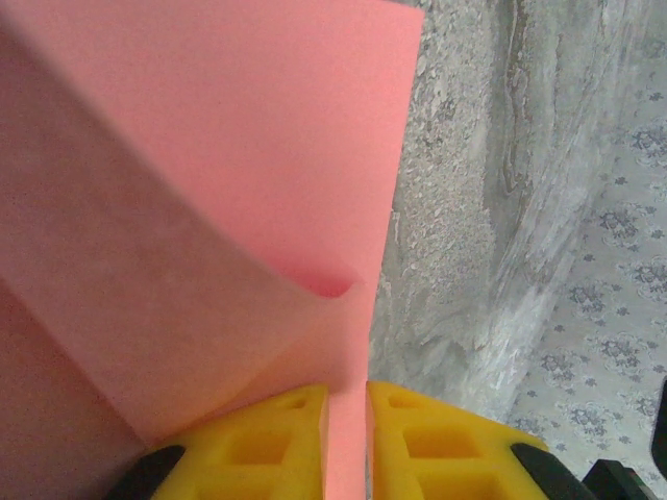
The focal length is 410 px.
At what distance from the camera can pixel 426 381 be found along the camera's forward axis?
17.7cm

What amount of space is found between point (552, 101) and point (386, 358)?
0.14 m

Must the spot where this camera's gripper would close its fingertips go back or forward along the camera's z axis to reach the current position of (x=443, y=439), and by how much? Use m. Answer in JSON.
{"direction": "back", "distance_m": 0.023}

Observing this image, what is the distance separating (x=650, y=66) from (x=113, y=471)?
1.981ft

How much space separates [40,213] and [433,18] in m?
0.08

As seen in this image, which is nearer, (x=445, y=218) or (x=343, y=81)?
(x=343, y=81)

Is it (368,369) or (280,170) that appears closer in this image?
(280,170)

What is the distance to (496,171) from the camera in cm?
15.1

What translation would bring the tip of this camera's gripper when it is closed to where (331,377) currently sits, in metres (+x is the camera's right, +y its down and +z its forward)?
(-0.003, -0.005, 0.005)

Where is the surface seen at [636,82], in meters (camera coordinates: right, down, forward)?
(0.298, -0.168, 0.404)

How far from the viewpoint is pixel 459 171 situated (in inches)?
4.85

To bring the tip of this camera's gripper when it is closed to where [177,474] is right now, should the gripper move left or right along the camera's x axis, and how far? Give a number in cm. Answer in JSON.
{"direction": "left", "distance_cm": 2.4}

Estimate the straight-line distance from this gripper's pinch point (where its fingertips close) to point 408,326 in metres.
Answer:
0.05

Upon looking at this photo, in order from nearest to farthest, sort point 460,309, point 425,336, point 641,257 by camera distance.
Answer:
point 425,336 → point 460,309 → point 641,257

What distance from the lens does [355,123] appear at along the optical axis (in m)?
0.08

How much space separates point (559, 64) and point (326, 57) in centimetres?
14.5

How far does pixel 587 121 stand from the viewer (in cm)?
26.4

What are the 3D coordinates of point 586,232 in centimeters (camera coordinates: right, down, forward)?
(35.6, -2.6, 58.3)

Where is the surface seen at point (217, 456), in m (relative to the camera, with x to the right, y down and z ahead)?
(-0.018, 0.031, 0.061)

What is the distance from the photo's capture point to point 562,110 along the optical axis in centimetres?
20.0

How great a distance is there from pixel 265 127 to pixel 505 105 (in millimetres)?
103

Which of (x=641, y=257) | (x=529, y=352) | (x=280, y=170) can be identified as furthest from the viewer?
(x=641, y=257)

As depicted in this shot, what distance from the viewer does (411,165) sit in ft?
0.32

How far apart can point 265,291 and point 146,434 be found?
0.097ft

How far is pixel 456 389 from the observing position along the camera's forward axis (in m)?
0.23

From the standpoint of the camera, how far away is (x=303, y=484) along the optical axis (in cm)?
5.4
